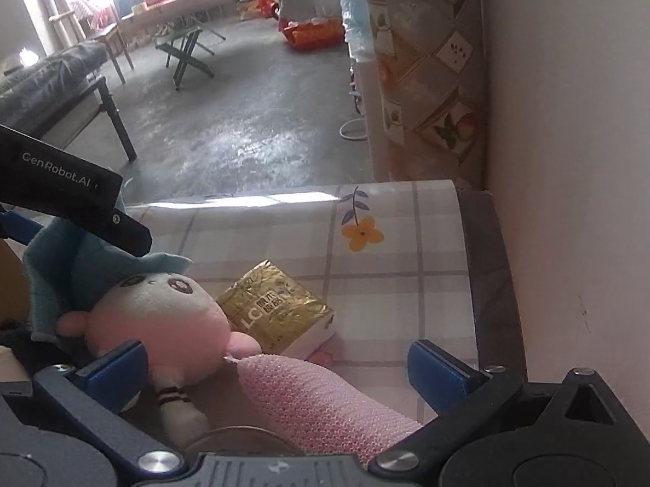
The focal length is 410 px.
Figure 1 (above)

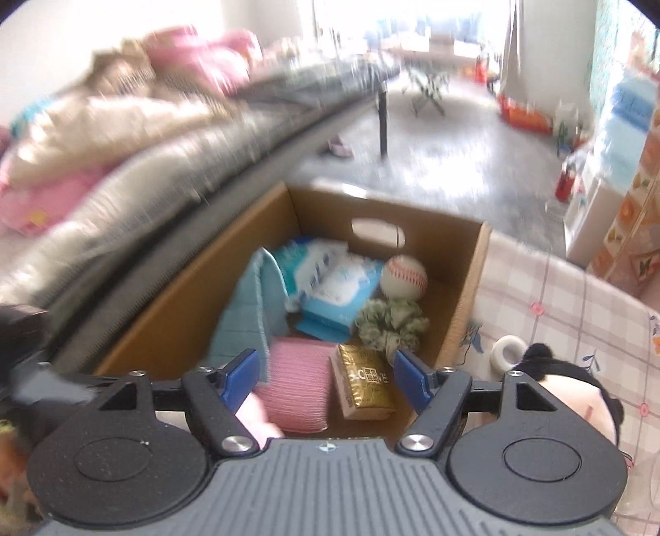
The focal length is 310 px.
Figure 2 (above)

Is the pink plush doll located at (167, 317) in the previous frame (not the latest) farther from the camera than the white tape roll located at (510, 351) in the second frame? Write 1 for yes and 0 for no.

0

